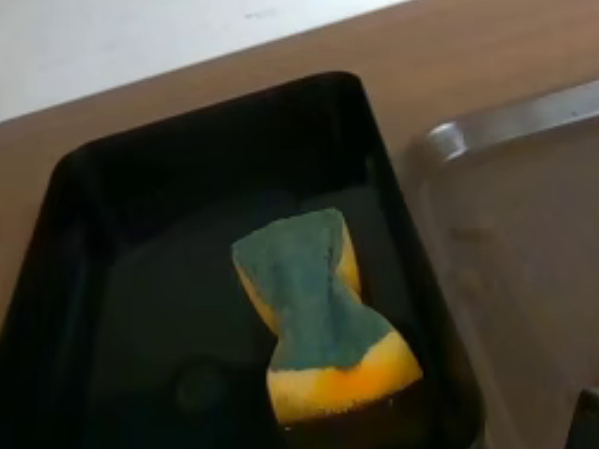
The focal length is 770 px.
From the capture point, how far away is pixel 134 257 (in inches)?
16.70

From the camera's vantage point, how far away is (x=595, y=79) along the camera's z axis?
1.364 ft

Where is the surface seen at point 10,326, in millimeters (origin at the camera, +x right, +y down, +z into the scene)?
(-127, 45, 329)

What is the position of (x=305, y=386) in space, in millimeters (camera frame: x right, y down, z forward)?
(1, 59, 292)

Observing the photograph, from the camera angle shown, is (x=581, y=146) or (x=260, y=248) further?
(x=581, y=146)

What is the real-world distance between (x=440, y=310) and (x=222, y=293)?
125mm

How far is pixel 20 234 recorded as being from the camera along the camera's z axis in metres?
0.478

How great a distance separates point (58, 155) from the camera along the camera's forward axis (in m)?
0.551

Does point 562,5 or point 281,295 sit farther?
point 562,5

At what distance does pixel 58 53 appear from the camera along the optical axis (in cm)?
60.2

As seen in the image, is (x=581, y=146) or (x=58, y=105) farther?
(x=58, y=105)

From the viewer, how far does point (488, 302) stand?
0.333 m

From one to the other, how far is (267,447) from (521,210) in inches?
6.37

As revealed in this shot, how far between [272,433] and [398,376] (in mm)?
55

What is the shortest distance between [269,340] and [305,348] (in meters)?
0.053

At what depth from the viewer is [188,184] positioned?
45.9 cm

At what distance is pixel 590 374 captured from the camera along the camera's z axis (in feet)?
0.963
